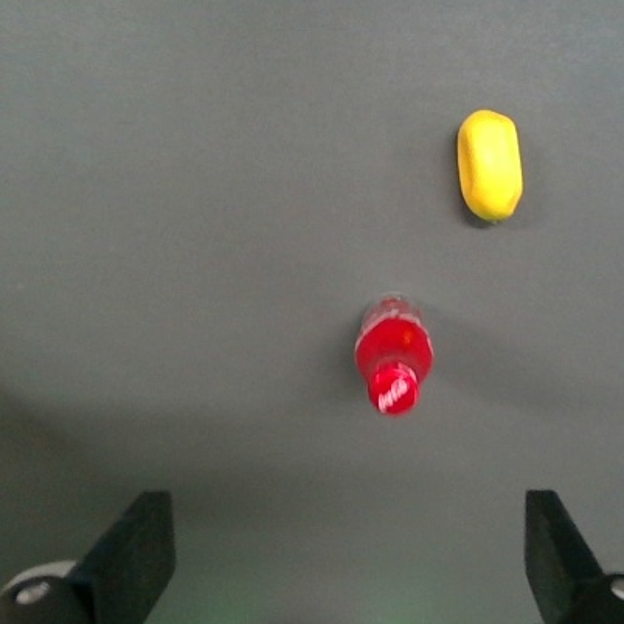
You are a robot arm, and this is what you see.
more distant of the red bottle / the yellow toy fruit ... yellow toy fruit
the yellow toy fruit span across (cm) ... 5
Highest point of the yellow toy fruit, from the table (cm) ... 5
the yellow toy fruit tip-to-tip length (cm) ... 8
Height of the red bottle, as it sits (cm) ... 19
